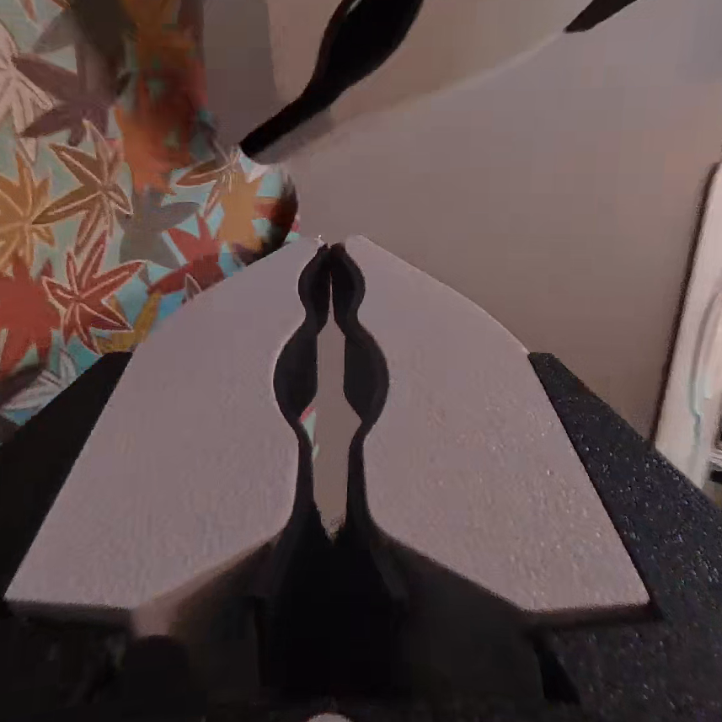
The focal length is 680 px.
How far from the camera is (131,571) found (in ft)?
0.226

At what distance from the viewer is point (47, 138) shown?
0.098 m

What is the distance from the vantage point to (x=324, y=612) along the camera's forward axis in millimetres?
179

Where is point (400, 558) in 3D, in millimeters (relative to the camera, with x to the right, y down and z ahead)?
(4, 20, 72)

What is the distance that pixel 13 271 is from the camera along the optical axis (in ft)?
0.325

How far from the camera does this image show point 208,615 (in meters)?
0.070

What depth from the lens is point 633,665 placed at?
64 millimetres

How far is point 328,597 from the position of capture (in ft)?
0.588

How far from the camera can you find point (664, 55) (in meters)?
0.299

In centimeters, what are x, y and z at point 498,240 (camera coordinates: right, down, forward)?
(4.3, -4.0, 21.5)

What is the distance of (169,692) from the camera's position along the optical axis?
0.060 m
